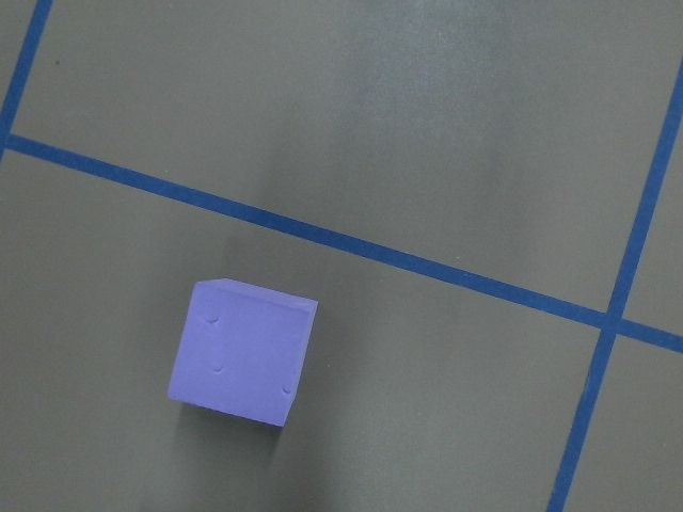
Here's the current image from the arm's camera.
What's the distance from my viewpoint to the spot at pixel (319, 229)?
About 12.1 inches from the camera.
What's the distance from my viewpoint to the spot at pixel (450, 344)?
About 12.0 inches from the camera.
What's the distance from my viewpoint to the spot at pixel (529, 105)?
About 12.1 inches from the camera.
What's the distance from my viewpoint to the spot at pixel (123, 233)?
About 12.1 inches from the camera.
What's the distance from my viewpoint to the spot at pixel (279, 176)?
About 12.1 inches from the camera.
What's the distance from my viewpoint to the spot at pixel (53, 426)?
About 12.0 inches from the camera.
